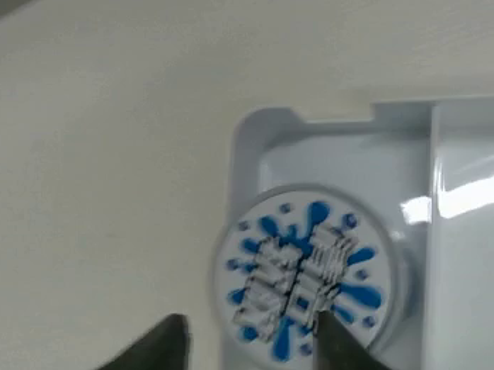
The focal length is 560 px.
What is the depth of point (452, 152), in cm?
23.3
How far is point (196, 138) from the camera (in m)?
0.281
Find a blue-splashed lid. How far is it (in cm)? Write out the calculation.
Location: (303, 274)
Opposite edges: (219, 318), (387, 232)
Span in pixels = sqrt((387 - 219)^2 + (318 - 232)^2) = 189 px
Actual span: about 6.1 cm
Depth = focal length * actual span / span in pixels = 560 * 6.1 / 189 = 18.1 cm
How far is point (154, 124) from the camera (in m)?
0.289
